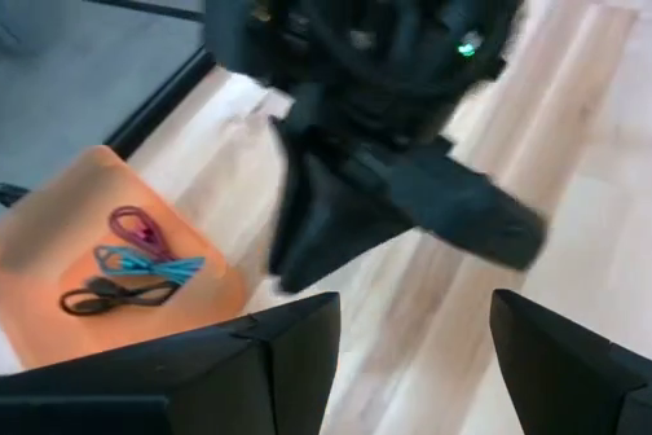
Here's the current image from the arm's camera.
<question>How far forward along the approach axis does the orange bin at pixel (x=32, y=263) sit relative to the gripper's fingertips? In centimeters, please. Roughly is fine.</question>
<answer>23</answer>
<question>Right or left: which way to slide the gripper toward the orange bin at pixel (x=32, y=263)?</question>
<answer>left</answer>
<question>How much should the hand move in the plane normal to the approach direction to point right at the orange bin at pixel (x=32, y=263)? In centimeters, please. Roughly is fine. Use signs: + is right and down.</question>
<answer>[-31, 9]</answer>
